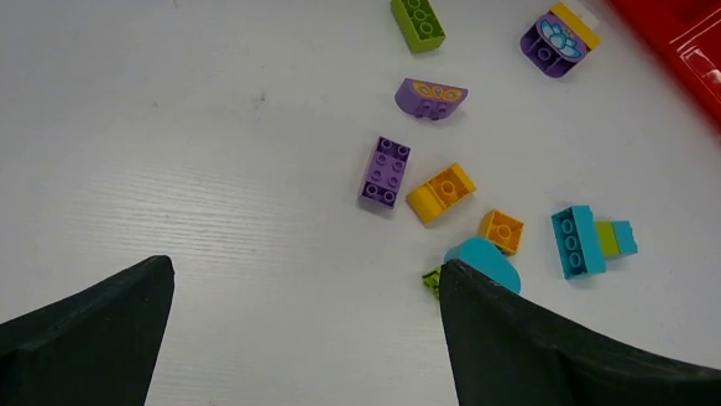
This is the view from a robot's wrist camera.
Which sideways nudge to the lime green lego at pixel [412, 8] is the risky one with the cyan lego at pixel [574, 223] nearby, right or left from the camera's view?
right
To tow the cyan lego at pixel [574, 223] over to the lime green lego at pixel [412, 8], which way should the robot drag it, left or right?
left
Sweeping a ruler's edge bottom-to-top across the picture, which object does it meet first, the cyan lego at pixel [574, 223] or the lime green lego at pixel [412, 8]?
the cyan lego
